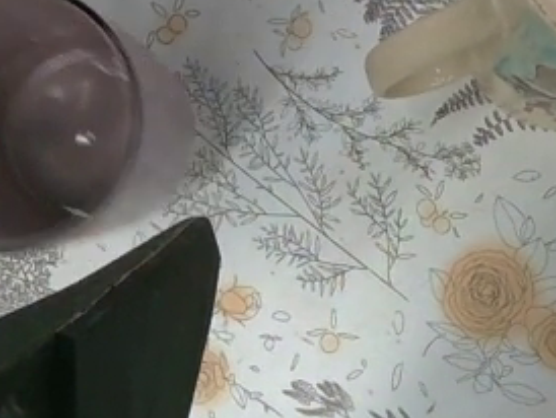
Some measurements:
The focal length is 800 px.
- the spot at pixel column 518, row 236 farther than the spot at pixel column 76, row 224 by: 2.3 in
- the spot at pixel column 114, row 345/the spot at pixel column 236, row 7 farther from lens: the spot at pixel column 236, row 7
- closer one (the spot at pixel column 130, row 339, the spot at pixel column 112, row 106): the spot at pixel column 130, row 339
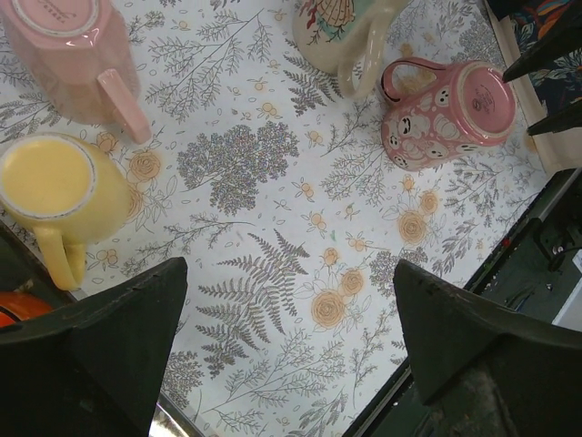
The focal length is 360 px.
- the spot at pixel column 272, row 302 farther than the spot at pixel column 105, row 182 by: 4.9 in
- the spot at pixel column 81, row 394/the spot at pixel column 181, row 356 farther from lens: the spot at pixel column 181, row 356
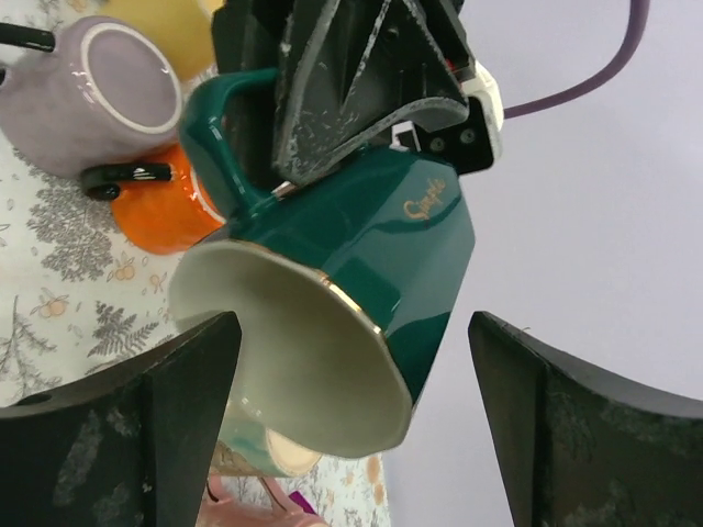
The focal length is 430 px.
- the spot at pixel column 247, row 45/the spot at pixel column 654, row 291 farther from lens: the spot at pixel column 654, row 291
